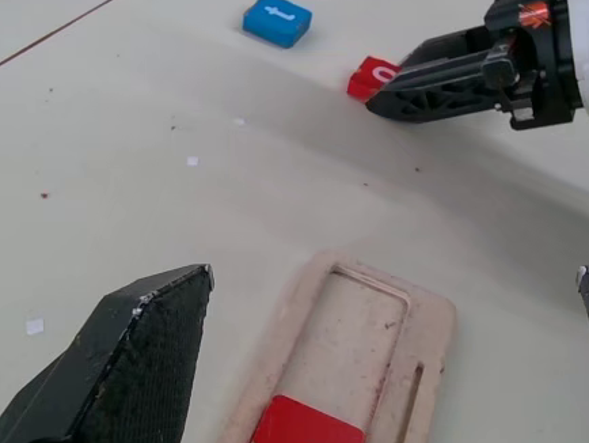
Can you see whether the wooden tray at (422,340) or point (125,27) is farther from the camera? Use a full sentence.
Between point (125,27) and the wooden tray at (422,340), the one that lies farther from the camera is point (125,27).

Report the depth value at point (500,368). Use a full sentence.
The distance between the camera and point (500,368) comes out to 18.9 cm.

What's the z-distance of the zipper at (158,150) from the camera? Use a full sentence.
This photo doesn't show any zipper.

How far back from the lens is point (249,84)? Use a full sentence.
Point (249,84) appears at a camera distance of 27.2 cm.

